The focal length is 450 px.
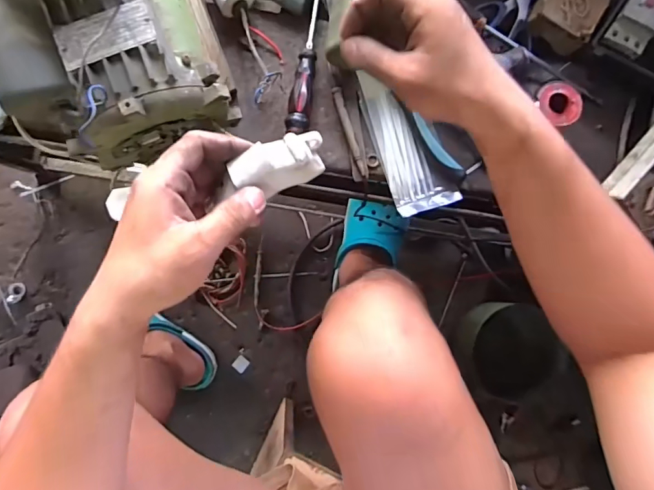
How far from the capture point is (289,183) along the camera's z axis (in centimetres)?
32.9

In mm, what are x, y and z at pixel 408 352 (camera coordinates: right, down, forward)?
(61, 81, 354)

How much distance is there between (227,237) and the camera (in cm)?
29.1

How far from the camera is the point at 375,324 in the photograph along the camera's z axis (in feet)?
1.164

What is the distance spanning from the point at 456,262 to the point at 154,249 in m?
0.747

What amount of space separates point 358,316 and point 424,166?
25.9cm

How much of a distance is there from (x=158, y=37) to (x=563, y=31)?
47.2 cm

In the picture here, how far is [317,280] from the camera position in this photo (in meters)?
0.924

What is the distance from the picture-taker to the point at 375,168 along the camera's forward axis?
54.5 cm

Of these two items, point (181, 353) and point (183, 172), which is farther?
point (181, 353)

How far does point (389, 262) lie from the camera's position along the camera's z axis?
2.584 feet

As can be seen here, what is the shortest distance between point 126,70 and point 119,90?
1.7 cm

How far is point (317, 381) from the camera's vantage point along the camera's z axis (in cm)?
37.5

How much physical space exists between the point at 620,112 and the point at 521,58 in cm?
16.1

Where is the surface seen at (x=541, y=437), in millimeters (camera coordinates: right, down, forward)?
(414, 372, 931)

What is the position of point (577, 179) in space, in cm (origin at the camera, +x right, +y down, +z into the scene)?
(18.2, -4.9, 34.0)

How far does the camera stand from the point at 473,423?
396 mm

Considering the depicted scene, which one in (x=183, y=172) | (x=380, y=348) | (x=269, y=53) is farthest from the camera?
(x=269, y=53)

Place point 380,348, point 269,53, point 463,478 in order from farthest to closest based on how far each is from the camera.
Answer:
point 269,53 > point 463,478 > point 380,348

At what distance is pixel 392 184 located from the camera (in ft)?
1.785

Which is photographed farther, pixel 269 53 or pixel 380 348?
pixel 269 53
